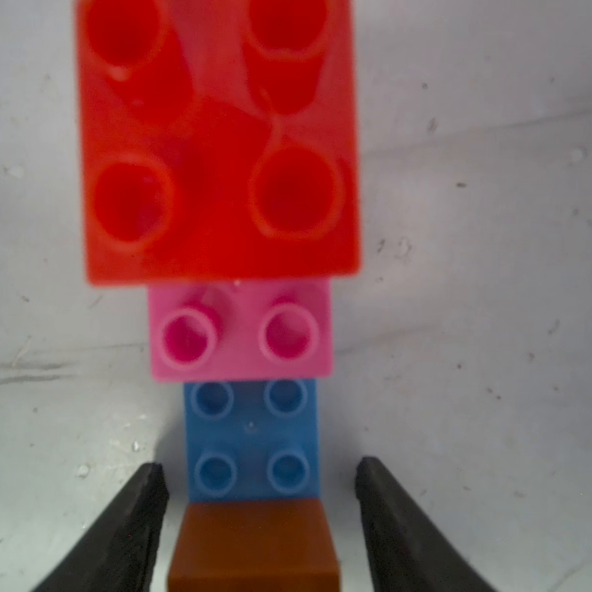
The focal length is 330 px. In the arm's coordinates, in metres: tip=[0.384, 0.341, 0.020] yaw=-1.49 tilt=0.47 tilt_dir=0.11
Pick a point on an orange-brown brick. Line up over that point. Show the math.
Orange-brown brick: at (247, 545)
Going straight down, the gripper lands at: (258, 479)
Offset right in the image: about -0.002 m
Offset up in the image: about 0.004 m
Image right, in the arm's axes = (cos(yaw), sin(yaw)) = (cos(-1.49), sin(-1.49)) = (0.081, -0.997)
Image up, in the arm's axes = (-sin(yaw), cos(yaw)) = (0.997, 0.081)
Move = offset right * image right + offset up * image up = -0.002 * (0.081, -0.997) + 0.004 * (0.997, 0.081) = (0.004, 0.002) m
New position = tip + move = (0.384, 0.341) + (0.004, 0.002) = (0.388, 0.343) m
Distance to move = sqrt(0.004^2 + 0.002^2) = 0.004 m
Lined up to begin with (within 0.02 m)? 0.004 < 0.02, so yes
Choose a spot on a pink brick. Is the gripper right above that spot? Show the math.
Pink brick: at (250, 329)
Going straight down, the gripper lands at: (258, 479)
Offset right in the image: about -0.001 m
Offset up in the image: about 0.044 m
Image right, in the arm's axes = (cos(yaw), sin(yaw)) = (cos(-1.49), sin(-1.49)) = (0.081, -0.997)
Image up, in the arm's axes = (-sin(yaw), cos(yaw)) = (0.997, 0.081)
Move = offset right * image right + offset up * image up = -0.001 * (0.081, -0.997) + 0.044 * (0.997, 0.081) = (0.044, 0.005) m
New position = tip + move = (0.384, 0.341) + (0.044, 0.005) = (0.428, 0.346) m
Distance to move = sqrt(0.044^2 + 0.005^2) = 0.044 m
Lined up (within 0.02 m)? 0.044 >= 0.02, so no
